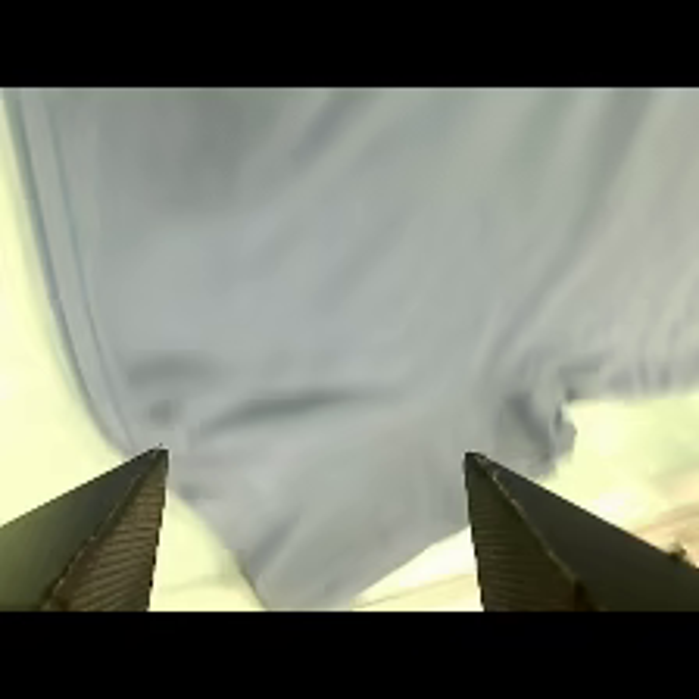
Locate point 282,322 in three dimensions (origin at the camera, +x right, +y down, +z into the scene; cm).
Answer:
(-1.5, -1.3, 25.5)

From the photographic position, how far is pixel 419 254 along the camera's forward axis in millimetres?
269

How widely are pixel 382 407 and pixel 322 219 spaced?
0.101 meters

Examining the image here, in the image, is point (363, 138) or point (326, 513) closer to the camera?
point (363, 138)

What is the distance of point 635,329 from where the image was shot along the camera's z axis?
0.378 m

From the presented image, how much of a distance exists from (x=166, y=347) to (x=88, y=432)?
0.038 metres

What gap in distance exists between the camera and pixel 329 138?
8.70 inches

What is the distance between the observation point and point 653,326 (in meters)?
0.387

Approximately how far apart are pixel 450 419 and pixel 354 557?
3.54 inches

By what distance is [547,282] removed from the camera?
31.8cm

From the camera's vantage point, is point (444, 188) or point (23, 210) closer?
point (23, 210)

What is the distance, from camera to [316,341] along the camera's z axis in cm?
26.9

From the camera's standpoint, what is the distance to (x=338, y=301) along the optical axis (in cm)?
26.2

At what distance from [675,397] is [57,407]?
0.370 metres

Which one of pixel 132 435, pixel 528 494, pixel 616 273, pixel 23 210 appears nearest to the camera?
pixel 528 494

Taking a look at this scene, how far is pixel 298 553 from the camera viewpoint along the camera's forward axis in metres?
0.349

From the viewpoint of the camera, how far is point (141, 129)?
0.623 ft

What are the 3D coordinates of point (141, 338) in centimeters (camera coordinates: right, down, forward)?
(-5.6, -0.7, 22.9)

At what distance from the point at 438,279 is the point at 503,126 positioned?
59 millimetres

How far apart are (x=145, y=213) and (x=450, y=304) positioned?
13.4cm

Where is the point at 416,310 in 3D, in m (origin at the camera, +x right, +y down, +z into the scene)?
(0.035, -0.020, 0.286)

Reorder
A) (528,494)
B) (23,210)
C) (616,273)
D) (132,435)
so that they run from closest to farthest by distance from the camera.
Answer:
(528,494) < (23,210) < (132,435) < (616,273)

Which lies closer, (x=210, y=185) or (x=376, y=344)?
(x=210, y=185)
